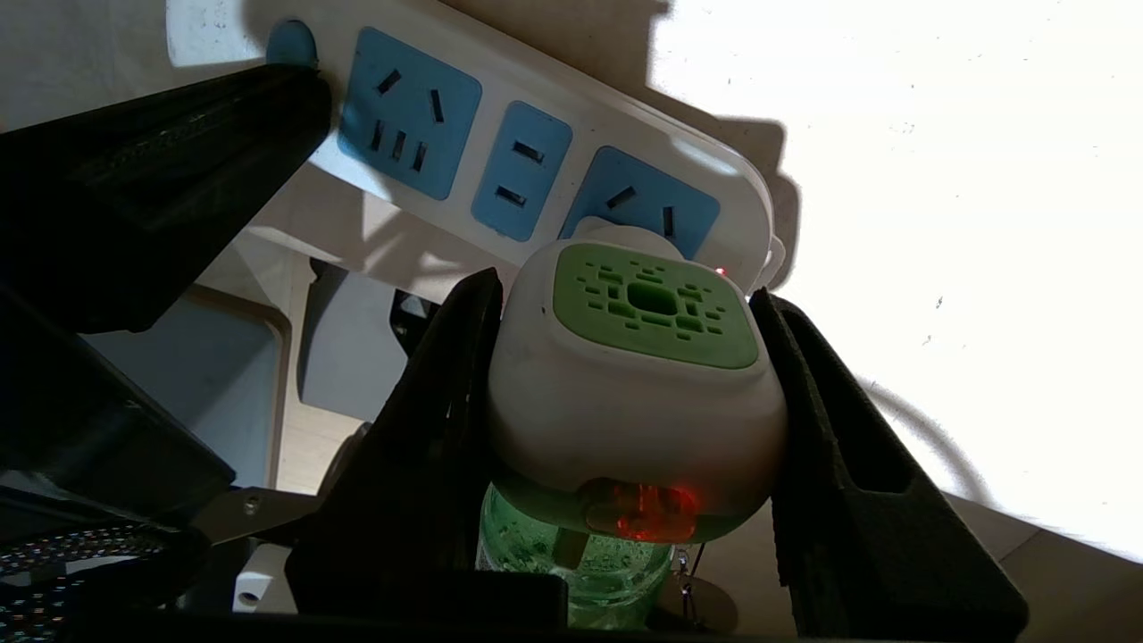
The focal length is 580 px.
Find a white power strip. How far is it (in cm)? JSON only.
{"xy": [518, 74], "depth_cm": 15.5}
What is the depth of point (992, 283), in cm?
20.5
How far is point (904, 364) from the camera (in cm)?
22.8
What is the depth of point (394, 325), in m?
0.88
